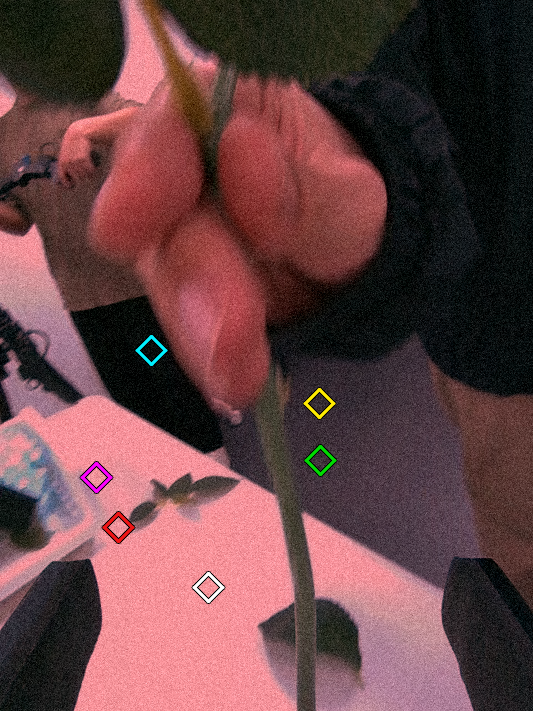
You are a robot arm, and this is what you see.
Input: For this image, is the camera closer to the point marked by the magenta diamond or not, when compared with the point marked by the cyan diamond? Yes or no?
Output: yes
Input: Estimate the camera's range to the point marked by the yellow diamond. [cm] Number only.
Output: 209.1
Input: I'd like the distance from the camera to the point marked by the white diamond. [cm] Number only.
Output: 49.4
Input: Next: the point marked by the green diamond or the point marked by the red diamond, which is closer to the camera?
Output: point marked by the red diamond
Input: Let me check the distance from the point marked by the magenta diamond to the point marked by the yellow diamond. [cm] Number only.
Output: 146.8
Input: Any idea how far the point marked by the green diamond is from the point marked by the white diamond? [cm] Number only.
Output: 129.5
